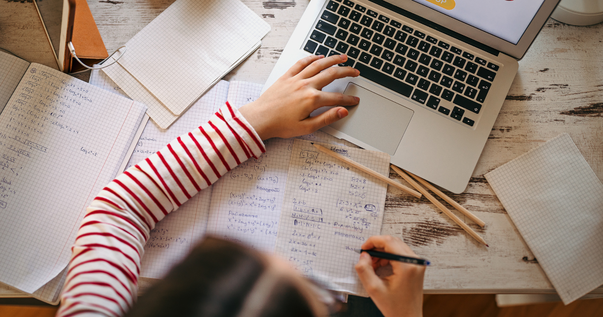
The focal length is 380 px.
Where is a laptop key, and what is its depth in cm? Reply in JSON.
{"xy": [384, 79], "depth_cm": 58.5}
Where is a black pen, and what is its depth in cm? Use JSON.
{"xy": [394, 257], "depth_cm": 49.3}
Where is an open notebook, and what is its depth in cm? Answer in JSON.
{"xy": [262, 194], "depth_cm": 56.5}
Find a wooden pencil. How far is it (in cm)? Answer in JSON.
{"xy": [367, 171], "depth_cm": 56.3}
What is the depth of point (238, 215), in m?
0.554
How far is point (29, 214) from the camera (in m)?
0.533
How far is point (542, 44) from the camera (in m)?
0.623
